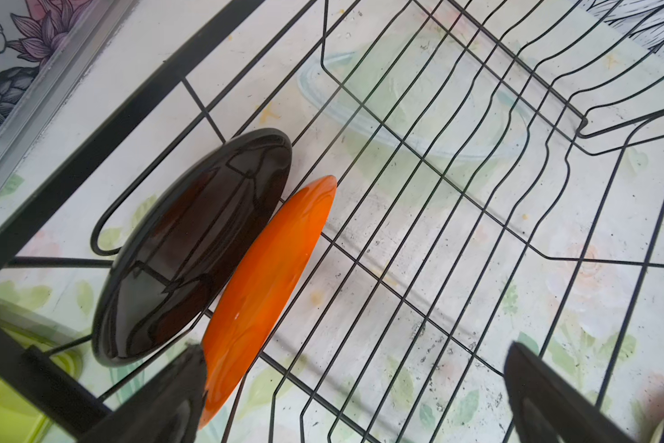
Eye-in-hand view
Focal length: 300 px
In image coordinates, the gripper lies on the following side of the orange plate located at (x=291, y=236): right.
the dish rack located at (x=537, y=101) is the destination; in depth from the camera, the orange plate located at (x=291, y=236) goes farther
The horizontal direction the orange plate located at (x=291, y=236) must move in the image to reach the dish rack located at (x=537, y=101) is right.
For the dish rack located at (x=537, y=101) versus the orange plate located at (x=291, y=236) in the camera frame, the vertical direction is up.
